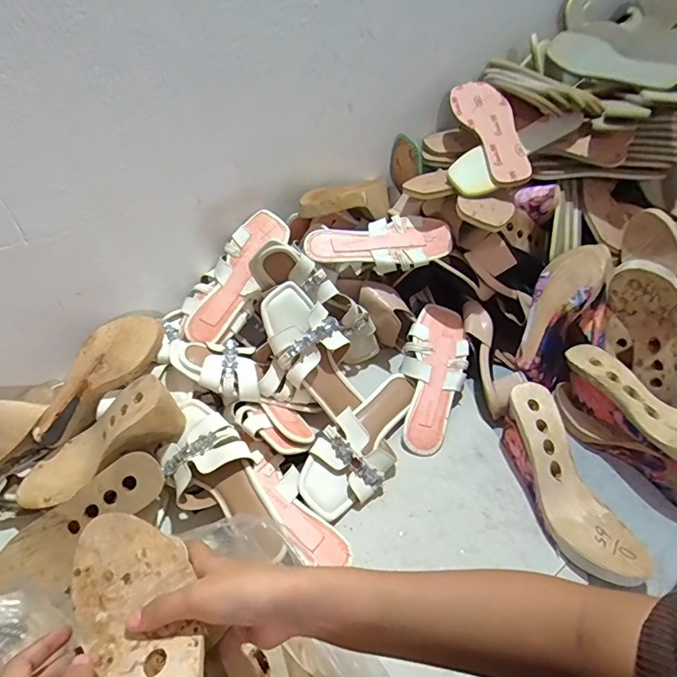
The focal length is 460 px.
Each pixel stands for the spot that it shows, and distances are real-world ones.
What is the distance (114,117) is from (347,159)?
375 mm

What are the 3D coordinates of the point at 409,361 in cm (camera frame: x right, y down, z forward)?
(11.1, 3.5, 71.4)

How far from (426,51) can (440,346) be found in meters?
0.506

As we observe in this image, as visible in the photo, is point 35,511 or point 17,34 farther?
point 35,511

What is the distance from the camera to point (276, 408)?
64.9cm

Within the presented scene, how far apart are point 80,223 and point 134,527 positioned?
0.404 meters

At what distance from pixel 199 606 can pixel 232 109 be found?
1.922ft

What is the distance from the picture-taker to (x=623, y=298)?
0.643 m

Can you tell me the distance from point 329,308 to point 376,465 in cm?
24.7

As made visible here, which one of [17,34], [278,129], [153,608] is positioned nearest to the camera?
[153,608]

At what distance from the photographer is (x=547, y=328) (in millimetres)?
653

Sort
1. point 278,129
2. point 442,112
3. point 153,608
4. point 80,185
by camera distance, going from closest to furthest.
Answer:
point 153,608 → point 80,185 → point 278,129 → point 442,112

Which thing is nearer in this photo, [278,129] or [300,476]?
[300,476]

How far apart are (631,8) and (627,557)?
103.1 centimetres

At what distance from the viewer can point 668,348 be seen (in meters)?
0.637

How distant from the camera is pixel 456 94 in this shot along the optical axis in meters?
0.784

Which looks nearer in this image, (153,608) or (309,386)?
(153,608)

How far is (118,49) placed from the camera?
0.508m

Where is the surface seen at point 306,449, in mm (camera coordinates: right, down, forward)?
(-43, 148, 609)

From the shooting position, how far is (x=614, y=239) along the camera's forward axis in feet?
2.434

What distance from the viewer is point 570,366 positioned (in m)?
0.646

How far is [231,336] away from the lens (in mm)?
689

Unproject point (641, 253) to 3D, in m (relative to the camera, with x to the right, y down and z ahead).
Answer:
(0.480, -0.134, 0.724)
